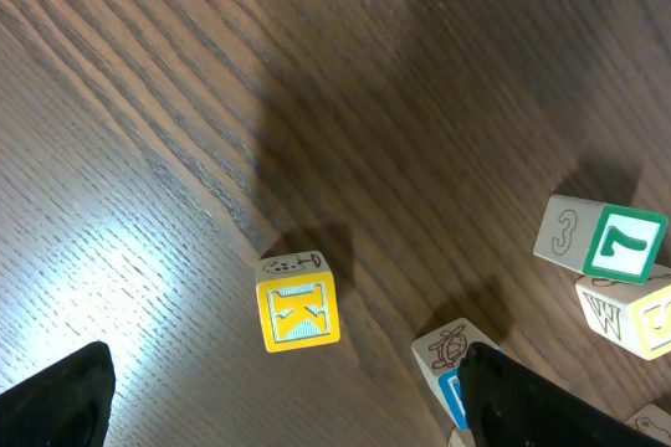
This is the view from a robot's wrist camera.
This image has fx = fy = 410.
Operator: From the camera's viewpoint, would 'go right of the wooden cube at (x=296, y=289)' be a good hint for finding the white cube at (x=439, y=348)?
Robot: Yes.
Operator: Starting at the middle of the photo, does the path to the white cube at (x=439, y=348) head away from or towards the left border?
Robot: Away from.
